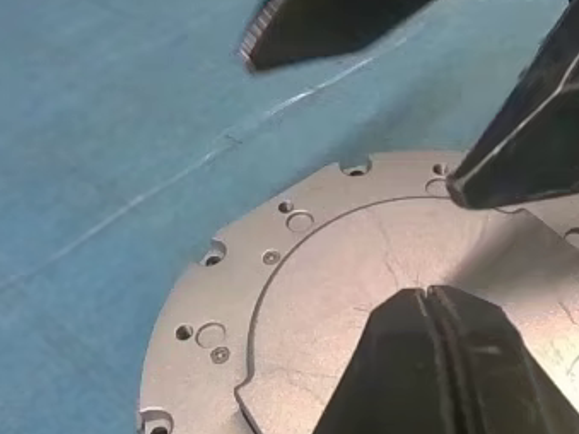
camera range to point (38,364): 17 centimetres
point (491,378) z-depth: 7 centimetres
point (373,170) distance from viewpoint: 14 centimetres
